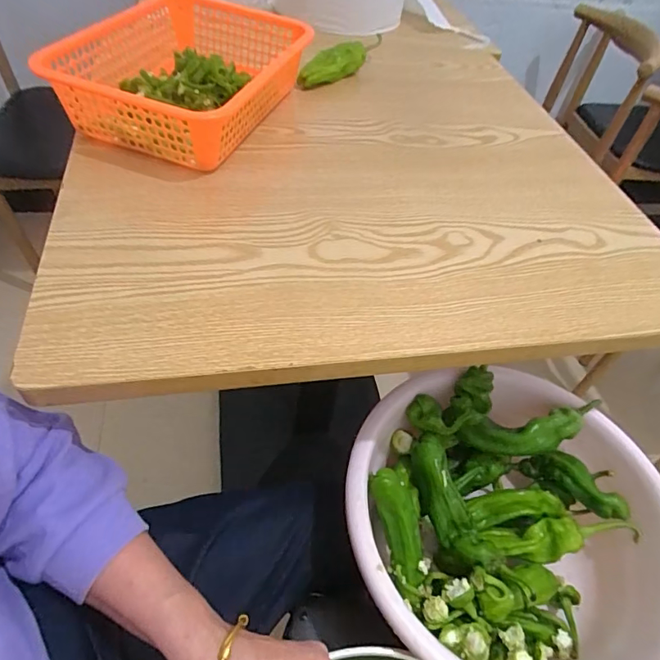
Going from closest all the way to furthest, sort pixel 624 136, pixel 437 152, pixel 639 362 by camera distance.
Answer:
pixel 437 152 → pixel 624 136 → pixel 639 362

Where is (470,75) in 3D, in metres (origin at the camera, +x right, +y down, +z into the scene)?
(0.209, -0.379, 0.684)

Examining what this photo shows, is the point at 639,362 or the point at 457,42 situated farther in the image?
the point at 639,362

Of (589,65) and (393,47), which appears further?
(589,65)

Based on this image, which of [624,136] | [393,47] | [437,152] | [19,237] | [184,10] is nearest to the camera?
[437,152]

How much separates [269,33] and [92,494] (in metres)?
0.528

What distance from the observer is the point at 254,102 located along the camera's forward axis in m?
0.458

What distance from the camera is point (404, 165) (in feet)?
1.620

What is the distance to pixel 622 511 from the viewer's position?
1.633 feet

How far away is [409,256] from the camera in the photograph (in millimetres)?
420

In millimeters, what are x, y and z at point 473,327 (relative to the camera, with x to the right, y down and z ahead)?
(116, -2, 371)

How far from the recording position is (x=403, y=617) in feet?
1.287

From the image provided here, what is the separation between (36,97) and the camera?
105.6 centimetres

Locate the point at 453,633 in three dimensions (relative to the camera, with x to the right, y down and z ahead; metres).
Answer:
(0.118, 0.290, 0.439)

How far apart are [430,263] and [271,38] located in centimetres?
36.2

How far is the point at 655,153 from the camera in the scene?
1202mm

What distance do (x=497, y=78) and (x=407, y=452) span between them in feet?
1.918

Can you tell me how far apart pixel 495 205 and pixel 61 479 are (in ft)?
1.510

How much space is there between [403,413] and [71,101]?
0.479 meters

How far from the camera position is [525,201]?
1.633ft

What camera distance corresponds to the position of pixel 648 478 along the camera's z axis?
49.6 cm

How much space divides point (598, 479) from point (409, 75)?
572mm

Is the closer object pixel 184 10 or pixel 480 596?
pixel 480 596
